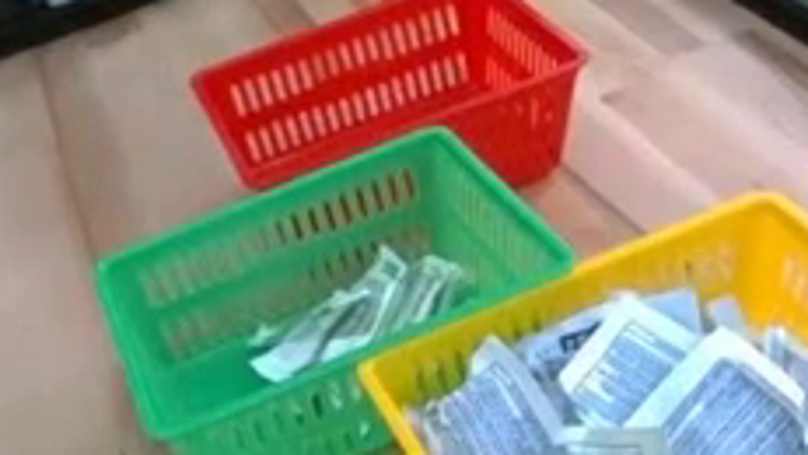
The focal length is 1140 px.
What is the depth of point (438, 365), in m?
0.368
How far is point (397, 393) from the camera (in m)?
0.366
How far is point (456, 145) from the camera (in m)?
0.439
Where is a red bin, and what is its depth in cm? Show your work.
Position in the image: (449, 57)
Edges: (194, 82), (575, 77)
Apparent size = √((575 - 194)² + (82 - 77)²) = 381 px
Actual size ≈ 17.6 cm
Distance = focal length · actual size / apparent size = 1140 · 17.6 / 381 = 52.7 cm
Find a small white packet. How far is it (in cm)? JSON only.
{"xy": [729, 400], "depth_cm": 31.9}
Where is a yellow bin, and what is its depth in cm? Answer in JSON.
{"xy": [750, 250], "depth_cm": 38.0}
